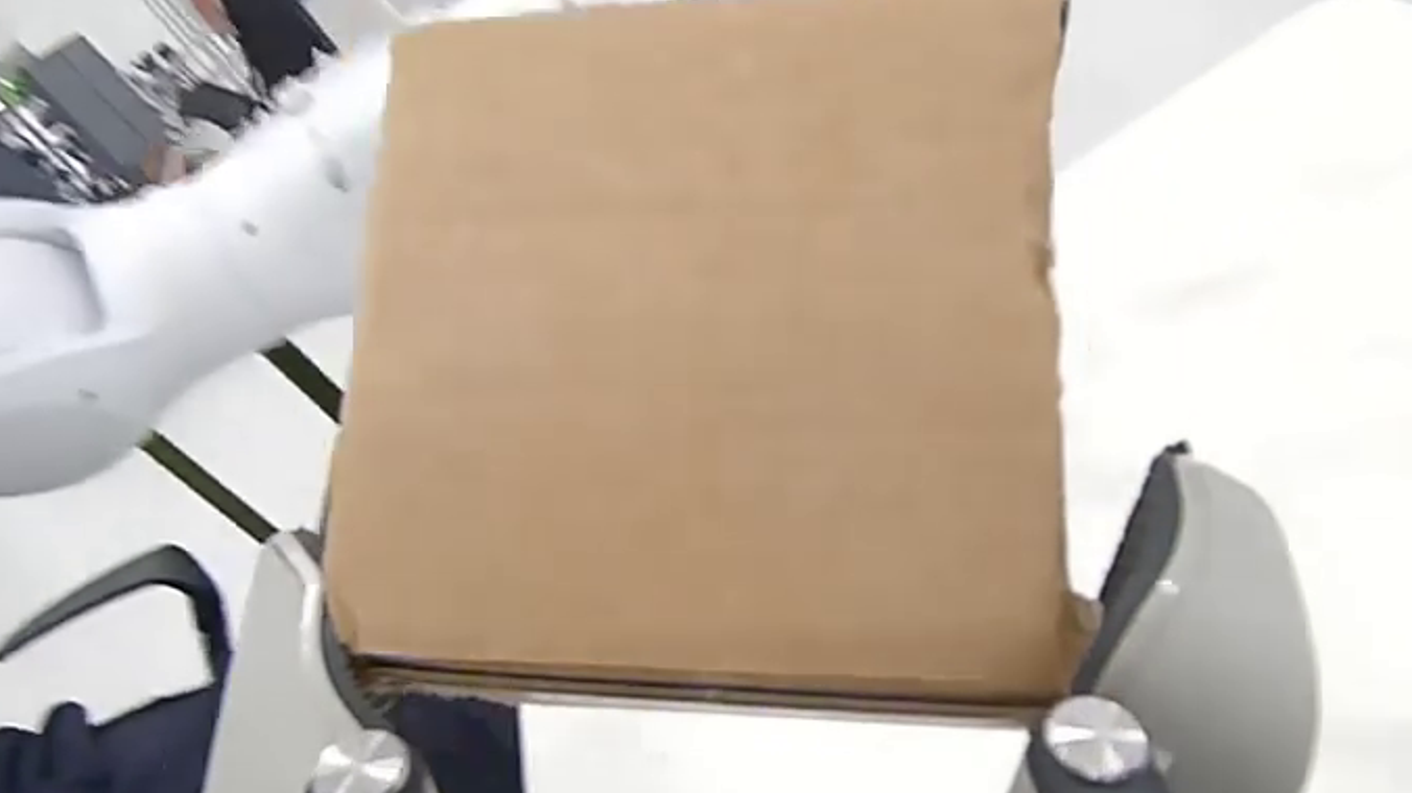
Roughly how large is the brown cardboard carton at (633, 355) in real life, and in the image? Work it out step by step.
True size: about 7.7 cm
Edges: (354, 363), (1056, 344)
Size in the image = sqrt((1056 - 354)^2 + (363 - 344)^2) = 702 px
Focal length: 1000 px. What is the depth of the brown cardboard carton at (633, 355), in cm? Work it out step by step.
Distance from the camera = focal length * true size / size in the image = 1000 * 7.7 / 702 = 11.0 cm
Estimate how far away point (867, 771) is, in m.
0.397
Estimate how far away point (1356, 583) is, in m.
0.335
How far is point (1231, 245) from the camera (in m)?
0.461
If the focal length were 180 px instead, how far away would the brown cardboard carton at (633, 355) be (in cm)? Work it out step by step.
Distance from the camera = focal length * true size / size in the image = 180 * 7.7 / 702 = 2.0 cm
